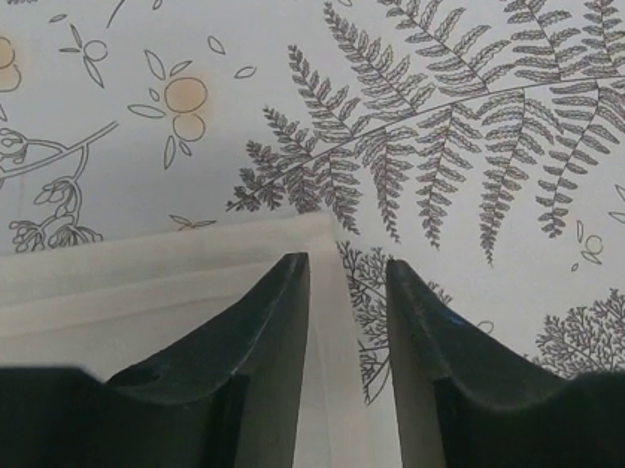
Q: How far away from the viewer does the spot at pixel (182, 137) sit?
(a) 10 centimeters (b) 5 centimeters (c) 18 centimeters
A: c
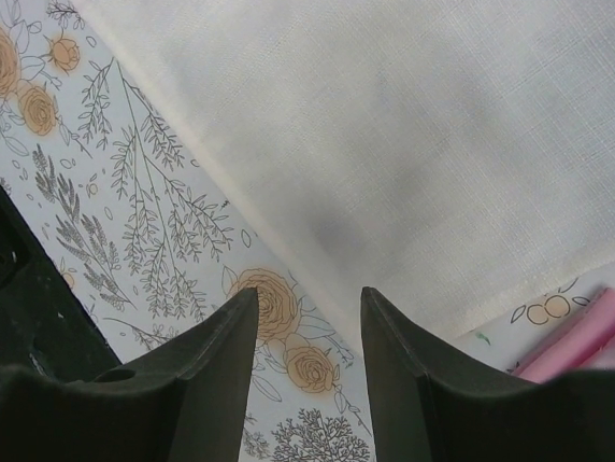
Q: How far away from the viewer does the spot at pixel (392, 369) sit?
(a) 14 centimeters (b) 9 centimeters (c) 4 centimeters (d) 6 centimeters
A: b
